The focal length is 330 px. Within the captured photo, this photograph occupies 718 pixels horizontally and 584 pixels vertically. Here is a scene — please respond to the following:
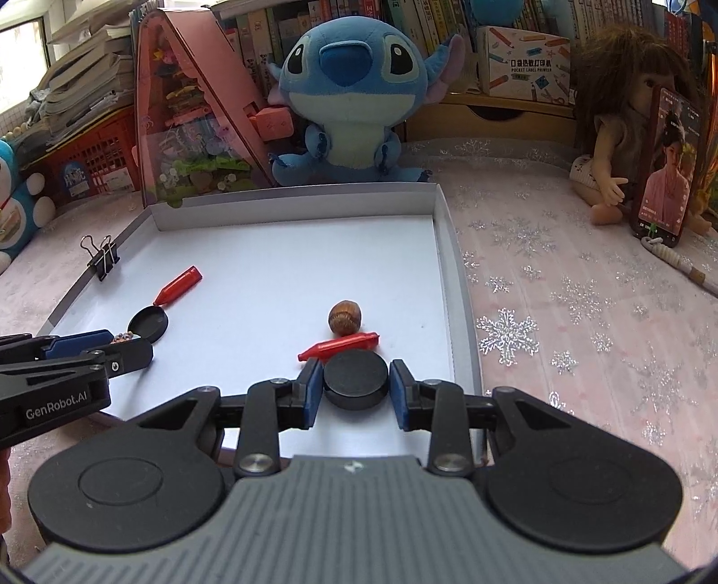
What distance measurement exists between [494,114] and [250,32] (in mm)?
334

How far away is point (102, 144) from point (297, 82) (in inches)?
14.33

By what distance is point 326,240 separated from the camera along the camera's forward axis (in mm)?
272

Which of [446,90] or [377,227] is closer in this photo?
[377,227]

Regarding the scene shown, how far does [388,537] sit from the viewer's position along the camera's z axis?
39 mm

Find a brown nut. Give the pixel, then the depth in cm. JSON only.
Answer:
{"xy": [344, 317], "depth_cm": 18.7}

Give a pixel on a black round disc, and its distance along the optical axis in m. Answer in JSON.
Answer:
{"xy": [356, 378], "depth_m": 0.144}

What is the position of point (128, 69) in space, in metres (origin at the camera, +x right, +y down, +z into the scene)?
(-0.324, -0.309, 0.319)

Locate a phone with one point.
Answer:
(664,171)

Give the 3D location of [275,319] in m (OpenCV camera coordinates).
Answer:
(-0.051, 0.021, 0.211)

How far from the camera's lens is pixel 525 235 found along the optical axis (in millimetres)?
259

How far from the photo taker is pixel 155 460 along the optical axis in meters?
0.050

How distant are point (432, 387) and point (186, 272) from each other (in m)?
0.214

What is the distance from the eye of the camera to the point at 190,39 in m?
0.236

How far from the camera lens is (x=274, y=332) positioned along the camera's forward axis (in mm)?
203

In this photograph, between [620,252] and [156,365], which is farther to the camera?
[620,252]

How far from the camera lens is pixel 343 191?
0.924 feet

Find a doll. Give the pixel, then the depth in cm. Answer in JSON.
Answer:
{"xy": [615, 148], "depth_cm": 26.5}

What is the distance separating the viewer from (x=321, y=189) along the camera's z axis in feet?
0.930

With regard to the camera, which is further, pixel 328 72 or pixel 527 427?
pixel 328 72

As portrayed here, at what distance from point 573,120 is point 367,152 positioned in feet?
0.932
